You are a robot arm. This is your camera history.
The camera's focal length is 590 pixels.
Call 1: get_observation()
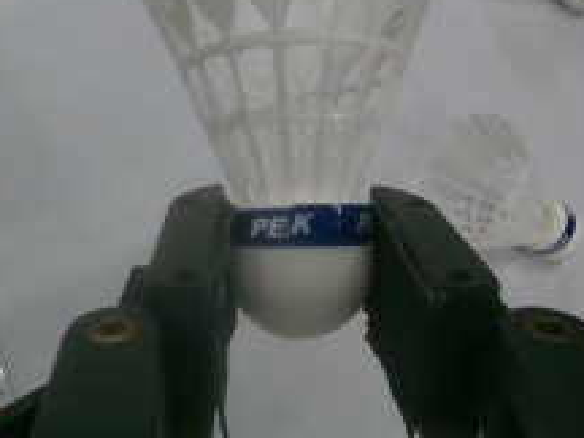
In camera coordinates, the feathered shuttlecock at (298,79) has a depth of 8 centimetres.
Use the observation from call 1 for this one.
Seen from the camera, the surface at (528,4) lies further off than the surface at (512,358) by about 30 centimetres.
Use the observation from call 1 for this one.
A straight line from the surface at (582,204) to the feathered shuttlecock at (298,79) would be 28 centimetres long.
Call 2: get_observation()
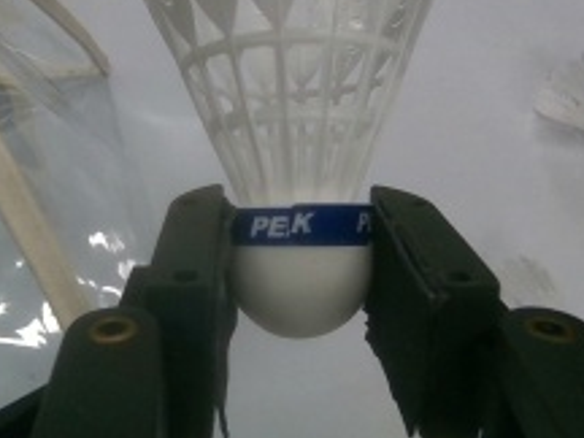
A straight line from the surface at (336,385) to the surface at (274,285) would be 26 centimetres long.
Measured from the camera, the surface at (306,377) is 33 centimetres away.
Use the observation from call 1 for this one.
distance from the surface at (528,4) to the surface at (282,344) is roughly 27 centimetres
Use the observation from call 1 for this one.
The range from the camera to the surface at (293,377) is 23 centimetres.
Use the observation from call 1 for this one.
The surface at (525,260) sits 30 centimetres from the camera.
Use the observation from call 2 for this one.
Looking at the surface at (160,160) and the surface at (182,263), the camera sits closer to the surface at (182,263).
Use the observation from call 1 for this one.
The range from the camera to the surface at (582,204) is 32 centimetres.
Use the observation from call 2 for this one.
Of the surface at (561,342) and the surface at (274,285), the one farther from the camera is the surface at (274,285).
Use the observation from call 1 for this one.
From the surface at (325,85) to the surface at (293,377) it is 17 centimetres.
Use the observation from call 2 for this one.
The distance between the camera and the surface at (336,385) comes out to 34 centimetres.
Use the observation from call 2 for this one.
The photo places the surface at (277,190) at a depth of 9 centimetres.
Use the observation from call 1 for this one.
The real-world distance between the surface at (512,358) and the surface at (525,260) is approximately 24 centimetres.
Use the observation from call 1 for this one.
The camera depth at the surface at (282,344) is 24 centimetres.
